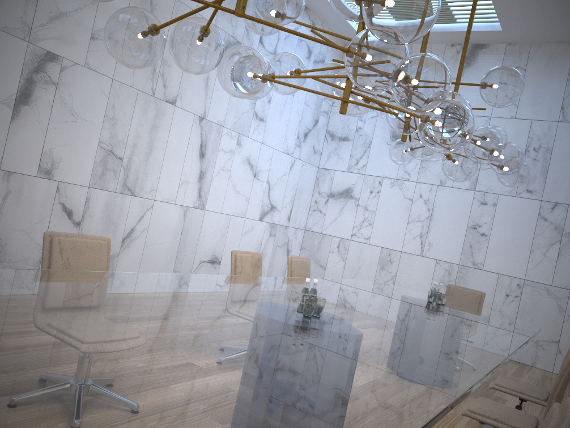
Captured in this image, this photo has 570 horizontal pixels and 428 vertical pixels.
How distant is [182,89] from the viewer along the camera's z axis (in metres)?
6.56

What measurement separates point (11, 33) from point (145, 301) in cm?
360

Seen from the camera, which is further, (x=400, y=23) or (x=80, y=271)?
(x=80, y=271)

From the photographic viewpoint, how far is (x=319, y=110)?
9.56m

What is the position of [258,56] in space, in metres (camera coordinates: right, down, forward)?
(-0.14, -0.84, 2.69)

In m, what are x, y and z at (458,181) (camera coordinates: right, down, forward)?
(1.42, -0.26, 4.12)

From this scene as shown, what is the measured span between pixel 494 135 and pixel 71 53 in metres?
4.19

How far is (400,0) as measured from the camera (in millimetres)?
1735

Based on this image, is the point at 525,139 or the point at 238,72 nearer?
the point at 238,72

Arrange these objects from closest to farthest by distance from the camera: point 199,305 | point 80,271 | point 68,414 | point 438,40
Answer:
point 68,414 < point 199,305 < point 80,271 < point 438,40

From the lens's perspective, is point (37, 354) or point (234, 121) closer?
point (37, 354)

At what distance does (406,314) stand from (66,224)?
375cm

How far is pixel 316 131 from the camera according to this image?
9.59 m

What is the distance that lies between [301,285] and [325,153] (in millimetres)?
5786

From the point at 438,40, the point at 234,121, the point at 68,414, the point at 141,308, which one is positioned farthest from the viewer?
the point at 438,40

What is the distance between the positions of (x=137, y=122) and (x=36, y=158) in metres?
1.34

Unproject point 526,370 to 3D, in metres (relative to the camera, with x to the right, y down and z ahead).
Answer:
(3.45, 2.23, 7.16)

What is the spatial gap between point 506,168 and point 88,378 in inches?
150

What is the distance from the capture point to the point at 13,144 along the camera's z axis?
4.88 meters

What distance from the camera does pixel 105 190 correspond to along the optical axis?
585 centimetres

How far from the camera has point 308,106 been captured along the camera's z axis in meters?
9.20

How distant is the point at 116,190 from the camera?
19.6ft

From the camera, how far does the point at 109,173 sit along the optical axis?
585 centimetres
